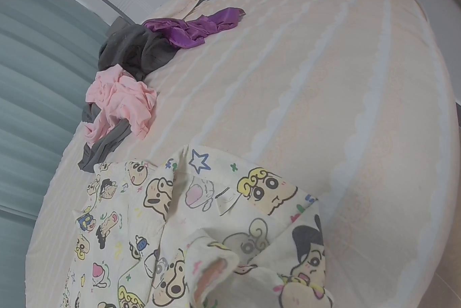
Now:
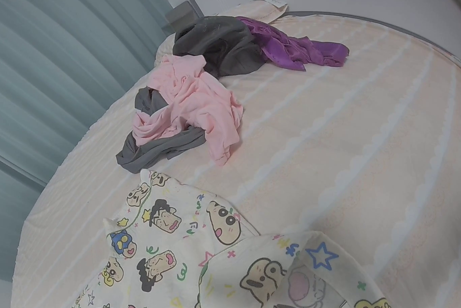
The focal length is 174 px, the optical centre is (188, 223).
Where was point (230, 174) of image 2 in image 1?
[147, 141]
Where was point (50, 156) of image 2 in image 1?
[36, 190]
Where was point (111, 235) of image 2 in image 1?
[78, 219]
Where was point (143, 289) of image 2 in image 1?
[101, 247]
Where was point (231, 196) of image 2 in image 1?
[147, 155]
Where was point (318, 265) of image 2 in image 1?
[199, 169]
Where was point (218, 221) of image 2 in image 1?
[133, 172]
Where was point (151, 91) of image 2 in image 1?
[90, 105]
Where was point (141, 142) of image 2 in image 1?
[91, 145]
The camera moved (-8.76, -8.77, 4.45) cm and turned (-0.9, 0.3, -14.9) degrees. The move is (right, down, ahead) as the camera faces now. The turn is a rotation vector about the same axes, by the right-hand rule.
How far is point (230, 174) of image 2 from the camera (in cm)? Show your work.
In image 1: (147, 141)
Lens distortion: too large to triangulate
Estimated depth ~ 22.4 cm
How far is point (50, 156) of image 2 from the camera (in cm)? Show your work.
In image 1: (36, 190)
Lens distortion: too large to triangulate
Estimated depth ~ 108.5 cm
